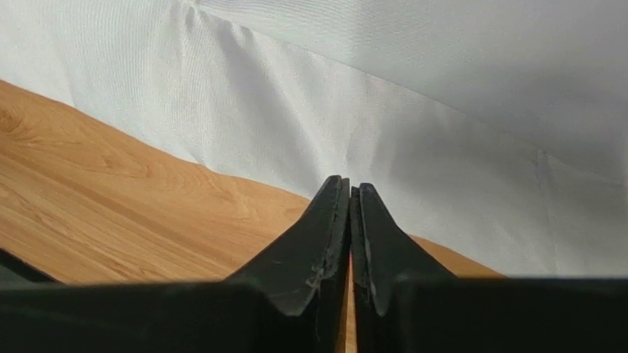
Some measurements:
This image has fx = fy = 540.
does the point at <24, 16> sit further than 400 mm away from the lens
no

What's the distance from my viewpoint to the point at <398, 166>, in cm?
16.1 cm

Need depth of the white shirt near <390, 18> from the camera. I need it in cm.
13.1 cm

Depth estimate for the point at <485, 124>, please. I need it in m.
0.137 m

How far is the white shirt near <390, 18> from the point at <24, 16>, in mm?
166 mm

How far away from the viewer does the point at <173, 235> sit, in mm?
287 mm

